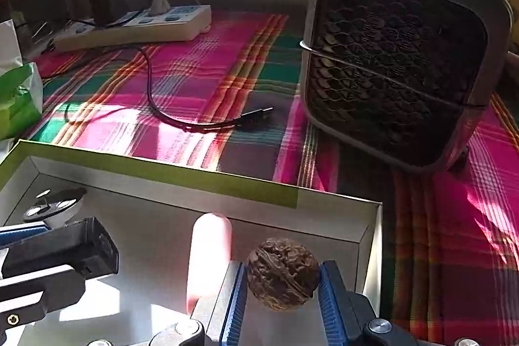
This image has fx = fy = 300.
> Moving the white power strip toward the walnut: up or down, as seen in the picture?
Down
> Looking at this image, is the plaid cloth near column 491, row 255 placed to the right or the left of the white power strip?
Right
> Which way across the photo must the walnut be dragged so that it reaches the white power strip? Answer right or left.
Left
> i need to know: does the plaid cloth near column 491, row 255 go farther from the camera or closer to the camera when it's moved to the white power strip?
Farther
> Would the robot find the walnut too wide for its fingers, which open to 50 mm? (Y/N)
N
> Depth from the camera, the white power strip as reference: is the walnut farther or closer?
Closer
